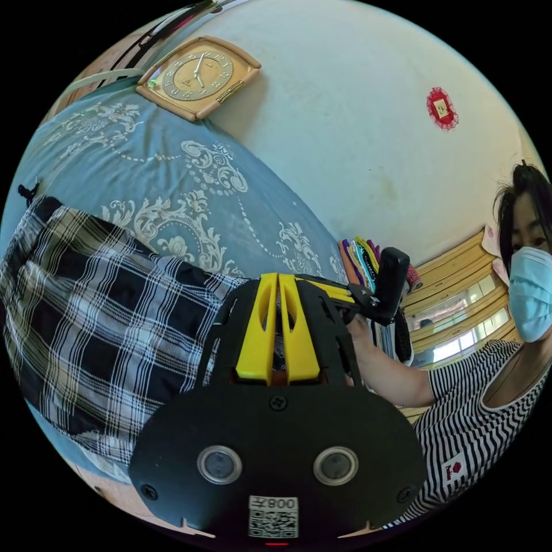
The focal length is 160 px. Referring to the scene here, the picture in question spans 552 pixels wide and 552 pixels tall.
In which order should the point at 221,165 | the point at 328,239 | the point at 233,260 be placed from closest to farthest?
the point at 233,260 < the point at 221,165 < the point at 328,239

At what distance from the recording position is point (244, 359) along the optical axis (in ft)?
0.218

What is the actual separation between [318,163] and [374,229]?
75.2cm

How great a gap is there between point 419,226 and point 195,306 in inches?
70.12

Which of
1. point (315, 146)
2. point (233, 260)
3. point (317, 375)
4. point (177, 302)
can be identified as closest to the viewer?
point (317, 375)

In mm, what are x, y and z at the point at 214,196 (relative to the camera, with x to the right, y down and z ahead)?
(-170, -223, 380)

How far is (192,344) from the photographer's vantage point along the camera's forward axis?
0.208 meters

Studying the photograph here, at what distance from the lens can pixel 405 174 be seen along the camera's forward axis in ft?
2.445

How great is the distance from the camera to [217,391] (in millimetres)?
50

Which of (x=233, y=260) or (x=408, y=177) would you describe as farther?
(x=408, y=177)

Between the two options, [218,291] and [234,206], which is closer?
[218,291]

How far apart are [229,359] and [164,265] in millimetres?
225

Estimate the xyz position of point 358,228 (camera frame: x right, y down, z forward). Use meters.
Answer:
(0.645, -0.418, 1.174)

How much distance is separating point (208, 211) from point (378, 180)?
107.0 cm

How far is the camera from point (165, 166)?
10.91 inches

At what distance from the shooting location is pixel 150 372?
0.146 meters

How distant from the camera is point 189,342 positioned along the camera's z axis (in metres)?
0.206

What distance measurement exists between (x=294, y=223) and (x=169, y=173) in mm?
532

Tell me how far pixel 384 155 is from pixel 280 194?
0.719 m

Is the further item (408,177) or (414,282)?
(414,282)

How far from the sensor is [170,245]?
0.816ft

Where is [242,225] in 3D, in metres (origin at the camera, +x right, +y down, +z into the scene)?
(-0.100, -0.154, 0.429)

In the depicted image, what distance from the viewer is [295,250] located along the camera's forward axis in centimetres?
61.3
